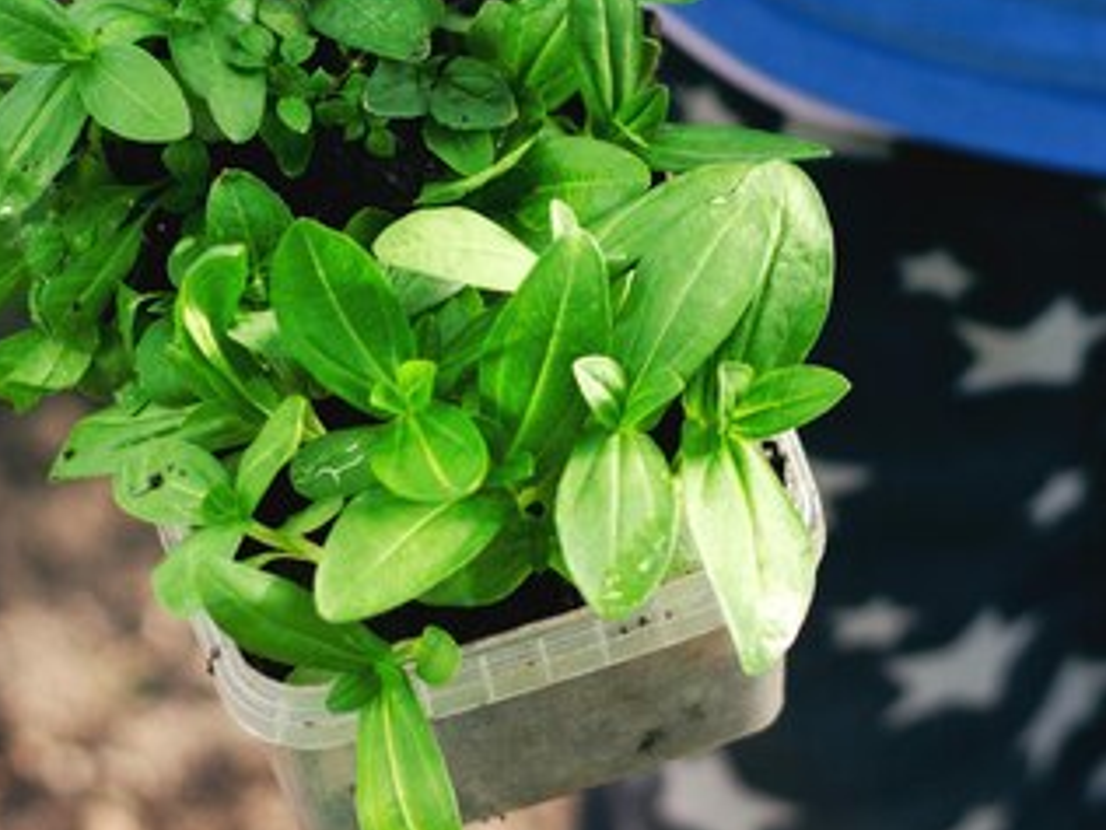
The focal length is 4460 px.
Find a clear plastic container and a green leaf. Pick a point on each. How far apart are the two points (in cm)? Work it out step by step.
Clear plastic container: at (530, 705), depth ≈ 100.3 cm
Green leaf: at (407, 800), depth ≈ 95.4 cm
Gap in the image plane ≈ 3.1 cm
Depth gap = 100.3 − 95.4 = 4.9 cm
Straight-line distance = √(gap in the image plane² + depth gap²) = √(3.1² + 4.9²) = 5.8 cm
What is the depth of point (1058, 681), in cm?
139.4
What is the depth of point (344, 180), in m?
1.04
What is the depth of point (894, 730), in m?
1.33
